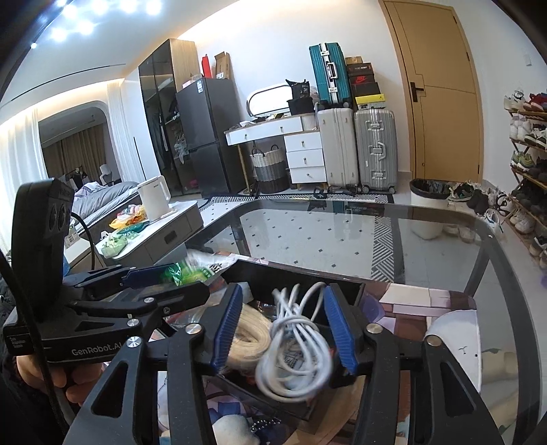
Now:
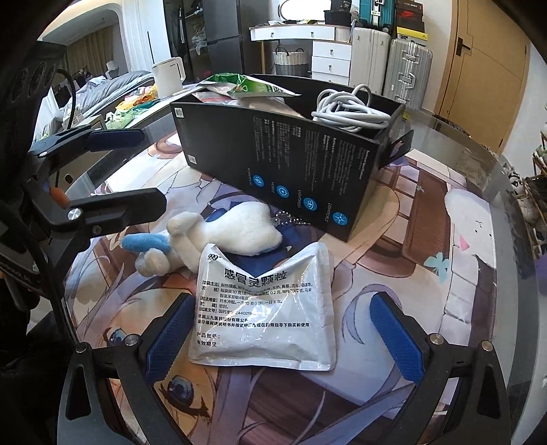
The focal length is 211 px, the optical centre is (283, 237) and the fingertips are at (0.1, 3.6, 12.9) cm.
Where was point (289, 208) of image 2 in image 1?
[265, 411]
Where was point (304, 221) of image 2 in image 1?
[279, 421]
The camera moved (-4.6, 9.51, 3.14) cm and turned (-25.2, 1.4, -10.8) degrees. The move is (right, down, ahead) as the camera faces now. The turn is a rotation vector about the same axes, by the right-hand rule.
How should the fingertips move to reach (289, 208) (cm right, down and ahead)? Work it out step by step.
Match in image 1: (265, 411)
Lens distortion: too large to triangulate
Depth by eye ~ 14.9 cm
Right of the camera = (x - centre x) * depth / focal length = (289 - 283) * 14.9 / 211 = 0.4 cm
Down from the camera = (y - centre y) * depth / focal length = (208 - 237) * 14.9 / 211 = -2.0 cm
From the fingertips = (right, down, depth) - fingertips = (0.4, -2.0, 14.9) - (0.1, 3.6, 12.9) = (0.3, -5.6, 2.0) cm
Between the fingers? no
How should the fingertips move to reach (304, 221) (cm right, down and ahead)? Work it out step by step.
Match in image 1: (279, 421)
Lens distortion: too large to triangulate
Depth by eye ~ 14.9 cm
Right of the camera = (x - centre x) * depth / focal length = (304 - 283) * 14.9 / 211 = 1.5 cm
Down from the camera = (y - centre y) * depth / focal length = (221 - 237) * 14.9 / 211 = -1.1 cm
From the fingertips = (right, down, depth) - fingertips = (1.5, -1.1, 14.9) - (0.1, 3.6, 12.9) = (1.4, -4.7, 2.0) cm
Between the fingers? no
